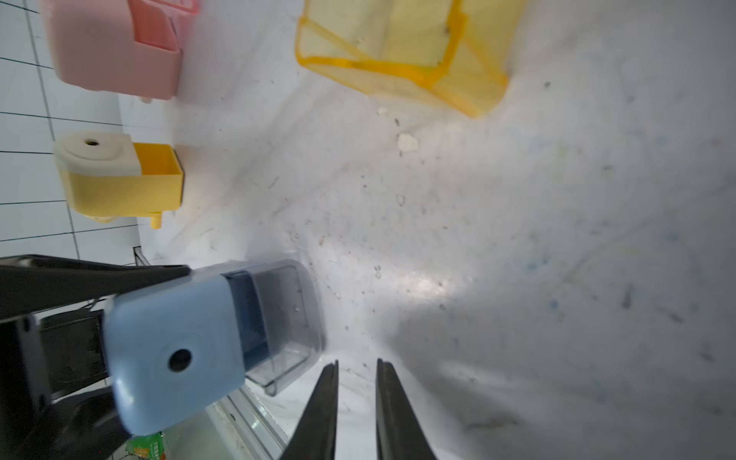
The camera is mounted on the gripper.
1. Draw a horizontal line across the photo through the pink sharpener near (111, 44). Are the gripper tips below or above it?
Below.
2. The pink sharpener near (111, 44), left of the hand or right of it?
Left.
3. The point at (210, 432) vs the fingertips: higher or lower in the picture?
Lower.
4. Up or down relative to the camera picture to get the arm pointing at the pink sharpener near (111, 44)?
Up.
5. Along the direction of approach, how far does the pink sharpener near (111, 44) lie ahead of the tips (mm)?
Approximately 164 mm.
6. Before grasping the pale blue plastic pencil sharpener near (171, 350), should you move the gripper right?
No.
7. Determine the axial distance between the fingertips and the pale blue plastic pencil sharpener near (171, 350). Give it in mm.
Approximately 13 mm.
